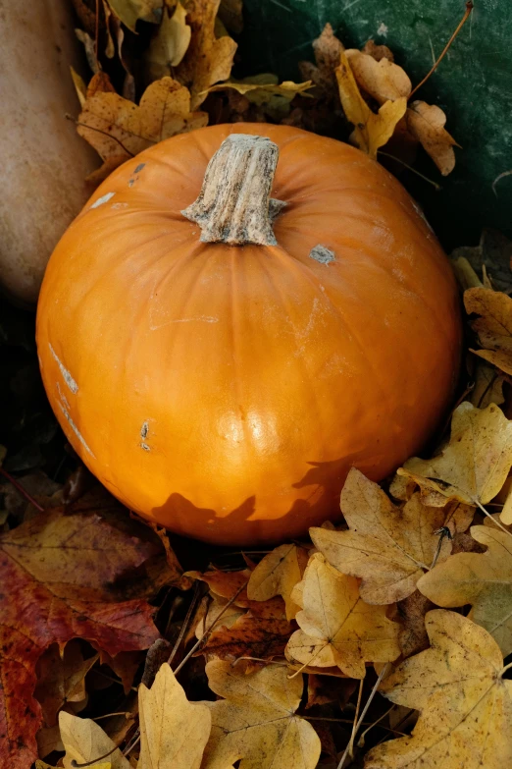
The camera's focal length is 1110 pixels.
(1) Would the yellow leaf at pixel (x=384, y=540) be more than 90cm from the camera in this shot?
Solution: no
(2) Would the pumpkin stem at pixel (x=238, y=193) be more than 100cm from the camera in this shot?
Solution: no
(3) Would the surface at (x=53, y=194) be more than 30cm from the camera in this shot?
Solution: yes
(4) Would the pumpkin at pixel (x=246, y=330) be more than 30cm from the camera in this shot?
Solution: yes
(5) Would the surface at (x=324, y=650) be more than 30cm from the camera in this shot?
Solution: yes
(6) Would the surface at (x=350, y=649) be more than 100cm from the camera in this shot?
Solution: no
